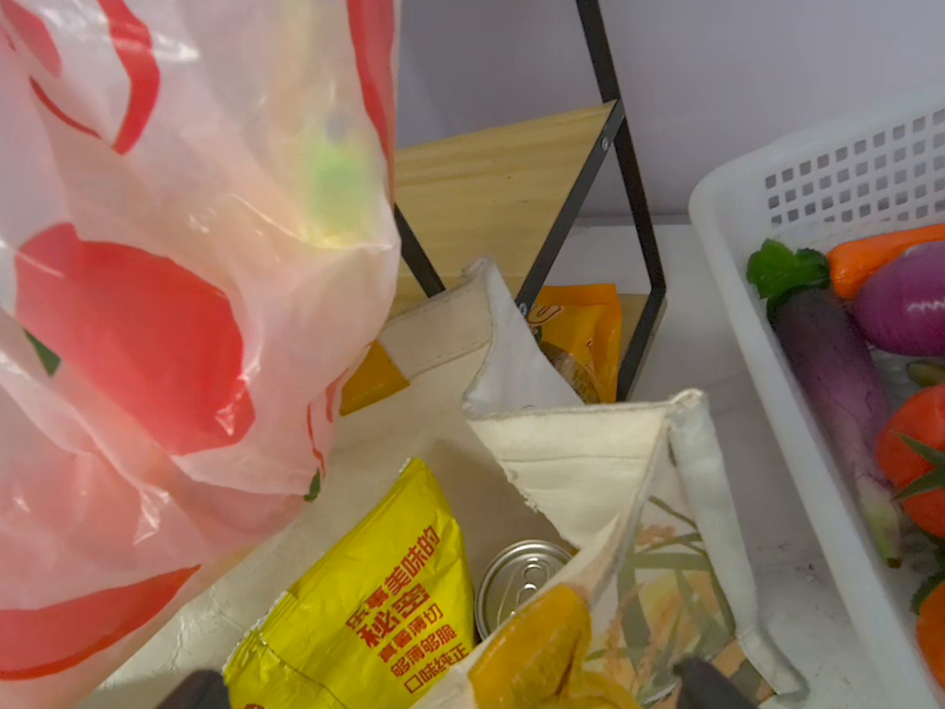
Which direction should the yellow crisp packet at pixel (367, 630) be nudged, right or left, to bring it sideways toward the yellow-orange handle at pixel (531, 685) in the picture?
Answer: Right.
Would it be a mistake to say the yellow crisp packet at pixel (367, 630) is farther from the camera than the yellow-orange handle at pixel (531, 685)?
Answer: No.
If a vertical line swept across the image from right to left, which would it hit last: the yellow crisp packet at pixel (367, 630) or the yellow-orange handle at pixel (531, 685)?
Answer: The yellow crisp packet.
